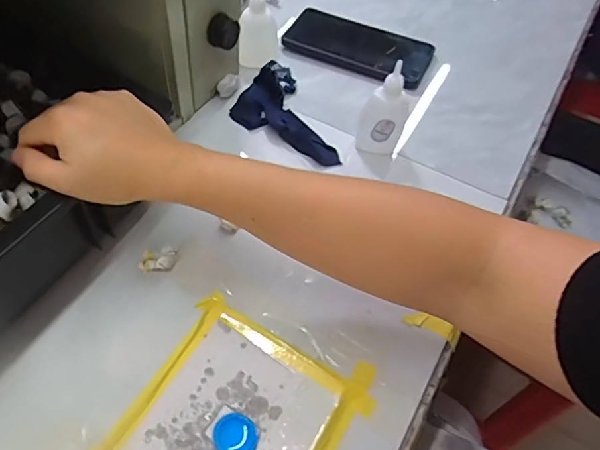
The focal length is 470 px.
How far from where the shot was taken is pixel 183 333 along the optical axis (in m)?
0.36

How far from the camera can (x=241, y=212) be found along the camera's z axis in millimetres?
310

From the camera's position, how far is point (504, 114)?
1.753 ft

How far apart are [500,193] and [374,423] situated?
0.824 ft

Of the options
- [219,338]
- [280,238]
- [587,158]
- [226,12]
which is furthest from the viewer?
[587,158]

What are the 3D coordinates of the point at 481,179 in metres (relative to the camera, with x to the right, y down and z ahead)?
(0.169, -0.043, 0.481)

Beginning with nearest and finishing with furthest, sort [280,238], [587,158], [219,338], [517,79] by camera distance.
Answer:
[280,238], [219,338], [517,79], [587,158]

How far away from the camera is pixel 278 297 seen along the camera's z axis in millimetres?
386

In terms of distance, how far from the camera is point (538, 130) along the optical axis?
0.54 m

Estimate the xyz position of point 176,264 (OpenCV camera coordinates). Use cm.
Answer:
(-10.5, 3.4, 39.1)

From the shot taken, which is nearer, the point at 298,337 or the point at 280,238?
the point at 280,238

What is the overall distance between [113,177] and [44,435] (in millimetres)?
189

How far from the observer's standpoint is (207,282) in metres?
0.39

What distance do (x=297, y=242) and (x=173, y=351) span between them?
13.2 centimetres

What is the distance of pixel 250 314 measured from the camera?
1.233 feet

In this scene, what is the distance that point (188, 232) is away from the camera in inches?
15.62

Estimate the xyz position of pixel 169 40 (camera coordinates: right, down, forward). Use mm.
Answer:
(-117, -164, 409)

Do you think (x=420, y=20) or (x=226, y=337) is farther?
(x=420, y=20)

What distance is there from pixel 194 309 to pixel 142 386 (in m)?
0.07

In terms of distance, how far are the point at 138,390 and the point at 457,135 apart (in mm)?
392

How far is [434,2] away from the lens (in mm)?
676

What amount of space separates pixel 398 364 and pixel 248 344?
0.11 m

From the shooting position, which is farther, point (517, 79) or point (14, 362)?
point (517, 79)
